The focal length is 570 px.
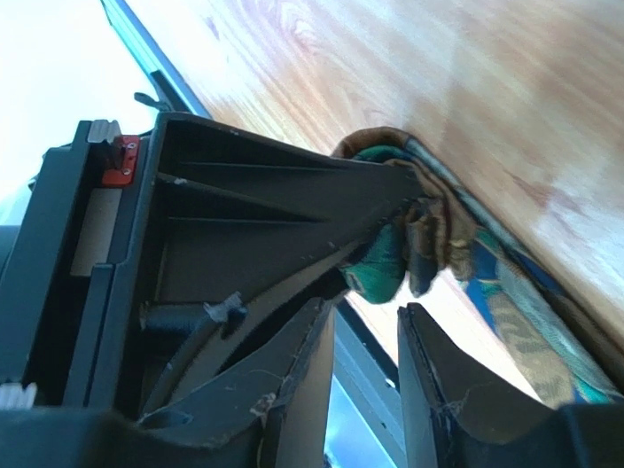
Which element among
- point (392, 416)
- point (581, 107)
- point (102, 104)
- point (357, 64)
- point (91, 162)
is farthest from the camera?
point (102, 104)

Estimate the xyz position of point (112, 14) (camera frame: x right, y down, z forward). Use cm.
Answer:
(-23.4, -26.0, 70.1)

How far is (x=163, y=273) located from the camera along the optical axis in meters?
0.149

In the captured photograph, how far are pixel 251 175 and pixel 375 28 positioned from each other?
0.060 m

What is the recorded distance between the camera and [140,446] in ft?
0.133

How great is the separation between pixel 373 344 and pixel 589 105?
0.264 m

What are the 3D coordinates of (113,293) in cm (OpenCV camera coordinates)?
(-4.3, 1.3, 12.8)

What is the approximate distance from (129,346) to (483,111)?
0.339ft

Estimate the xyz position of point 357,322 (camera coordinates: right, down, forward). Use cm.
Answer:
(3.0, 5.7, 37.0)

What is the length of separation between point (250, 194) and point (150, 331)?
2.04 inches

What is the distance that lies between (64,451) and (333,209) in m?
0.135

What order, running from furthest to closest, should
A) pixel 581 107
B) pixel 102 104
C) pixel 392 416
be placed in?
1. pixel 102 104
2. pixel 392 416
3. pixel 581 107

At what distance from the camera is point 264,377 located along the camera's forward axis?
0.091 metres

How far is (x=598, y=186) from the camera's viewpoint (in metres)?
0.122

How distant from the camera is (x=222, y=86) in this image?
1.285ft

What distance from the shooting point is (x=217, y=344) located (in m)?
0.135

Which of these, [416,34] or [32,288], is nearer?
[32,288]

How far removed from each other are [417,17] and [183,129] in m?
0.073

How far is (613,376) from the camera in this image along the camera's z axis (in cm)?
14.6

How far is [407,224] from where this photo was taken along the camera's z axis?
18.0 cm

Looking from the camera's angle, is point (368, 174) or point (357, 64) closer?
point (368, 174)

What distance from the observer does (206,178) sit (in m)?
0.170

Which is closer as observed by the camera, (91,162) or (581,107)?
(581,107)
